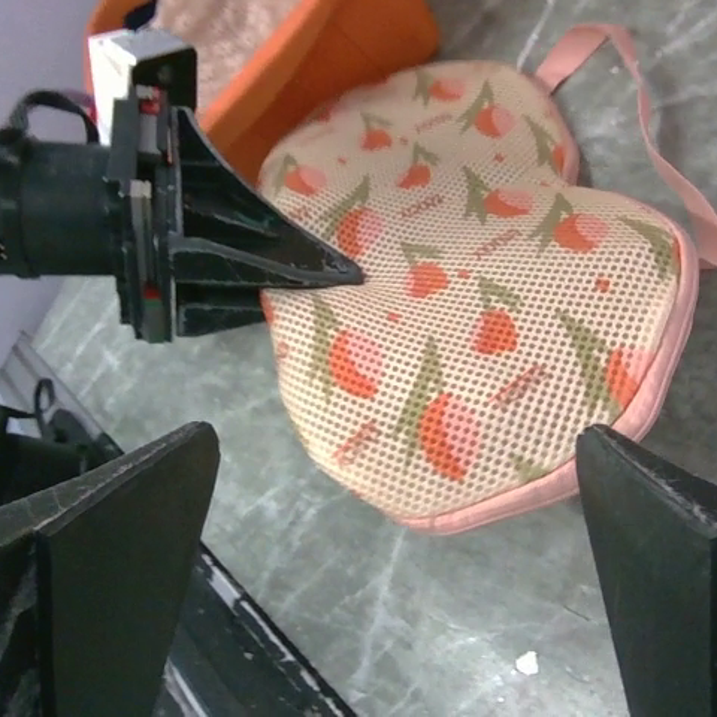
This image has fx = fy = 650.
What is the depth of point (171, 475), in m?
0.123
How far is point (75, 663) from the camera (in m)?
0.089
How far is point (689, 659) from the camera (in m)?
0.088
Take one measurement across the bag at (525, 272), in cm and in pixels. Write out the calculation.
True span ≈ 20.3 cm
Edge pixels: (275, 348), (716, 215)
Span in pixels = √((716 - 275)² + (348 - 215)²) = 461 px
